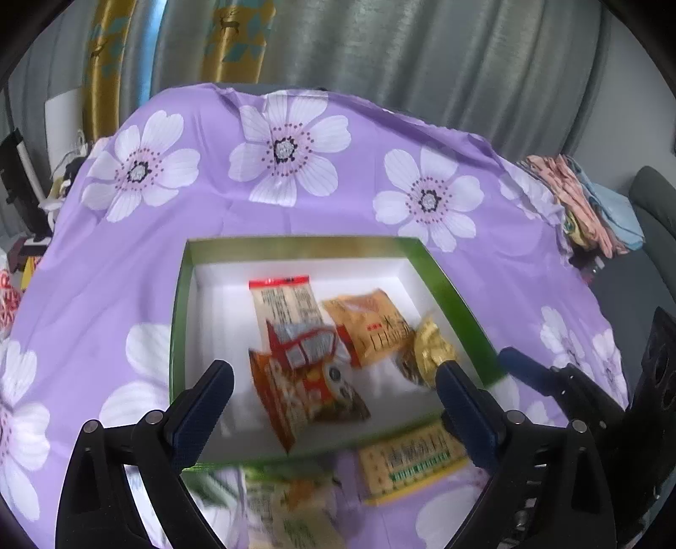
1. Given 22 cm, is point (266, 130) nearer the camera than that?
no
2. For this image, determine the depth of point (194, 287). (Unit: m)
Estimated at 0.243 m.
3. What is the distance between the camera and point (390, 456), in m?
Point (390, 456) sits about 0.178 m away.
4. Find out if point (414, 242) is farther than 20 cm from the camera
yes
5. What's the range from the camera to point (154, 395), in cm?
The depth is 17.3 cm.
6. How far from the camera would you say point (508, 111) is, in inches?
Maybe 27.8 in.
